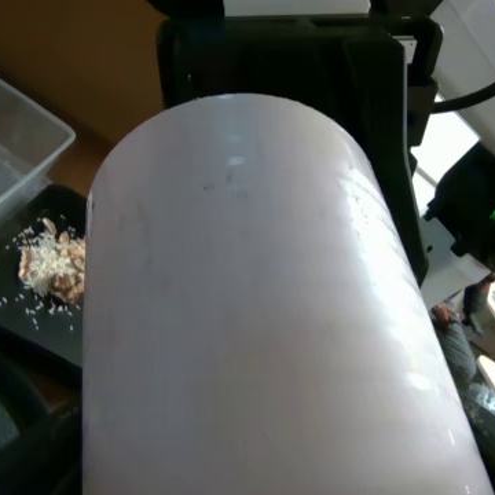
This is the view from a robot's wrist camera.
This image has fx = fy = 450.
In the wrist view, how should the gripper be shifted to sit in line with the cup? 1 mm right; 36 mm up
